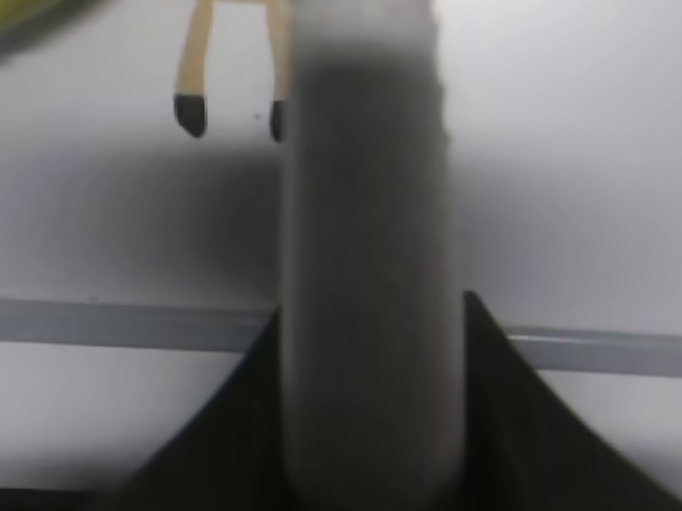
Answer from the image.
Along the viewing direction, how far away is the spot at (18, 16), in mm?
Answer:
113 mm
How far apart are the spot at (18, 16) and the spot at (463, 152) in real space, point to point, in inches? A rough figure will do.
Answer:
3 in
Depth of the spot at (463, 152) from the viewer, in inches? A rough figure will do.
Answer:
5 in
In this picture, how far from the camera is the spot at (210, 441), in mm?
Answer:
83 mm
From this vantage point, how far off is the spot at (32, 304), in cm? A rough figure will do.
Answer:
15 cm
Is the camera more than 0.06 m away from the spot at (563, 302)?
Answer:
yes
